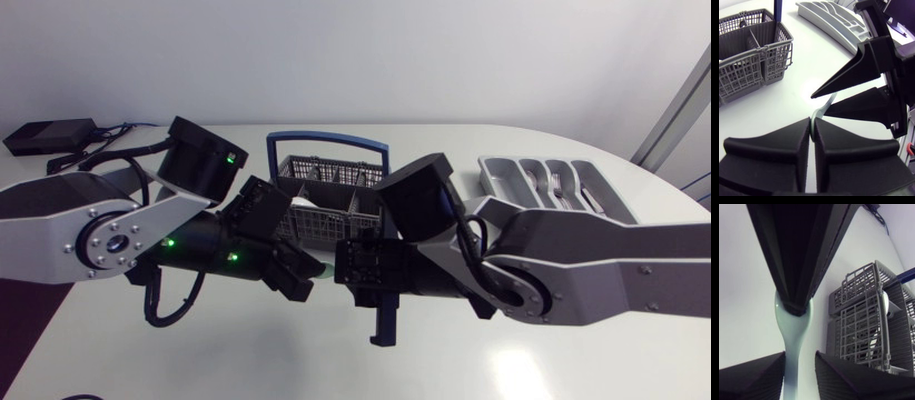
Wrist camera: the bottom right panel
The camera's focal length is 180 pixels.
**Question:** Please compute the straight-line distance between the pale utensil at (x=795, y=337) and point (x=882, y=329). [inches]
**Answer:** 5.3 inches

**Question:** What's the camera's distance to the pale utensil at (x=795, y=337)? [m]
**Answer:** 0.101 meters

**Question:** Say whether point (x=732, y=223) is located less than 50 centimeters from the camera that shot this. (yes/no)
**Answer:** yes

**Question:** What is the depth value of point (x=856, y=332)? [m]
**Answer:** 0.230 meters

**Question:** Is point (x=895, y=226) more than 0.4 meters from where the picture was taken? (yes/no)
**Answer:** yes

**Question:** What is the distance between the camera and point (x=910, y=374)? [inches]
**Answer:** 8.3 inches

